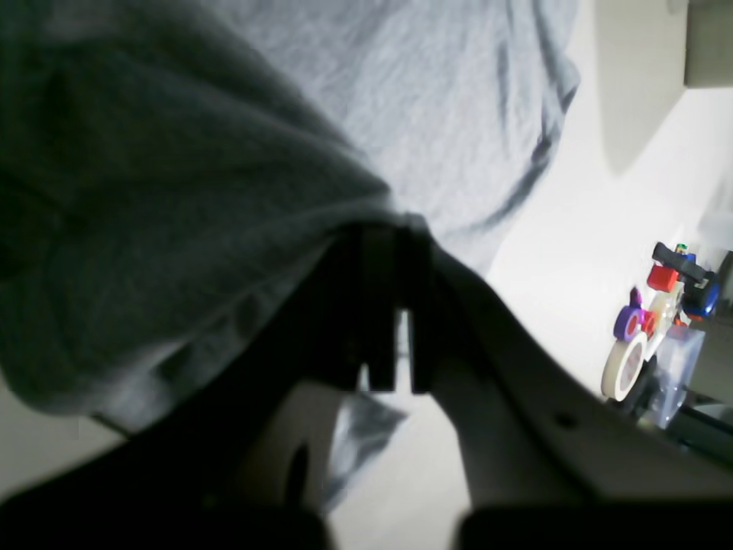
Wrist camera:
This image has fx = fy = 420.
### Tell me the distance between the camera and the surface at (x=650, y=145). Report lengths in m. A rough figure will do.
0.51 meters

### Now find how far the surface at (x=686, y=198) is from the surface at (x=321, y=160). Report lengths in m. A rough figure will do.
0.83 meters

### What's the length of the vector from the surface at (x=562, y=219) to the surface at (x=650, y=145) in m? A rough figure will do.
0.23 meters

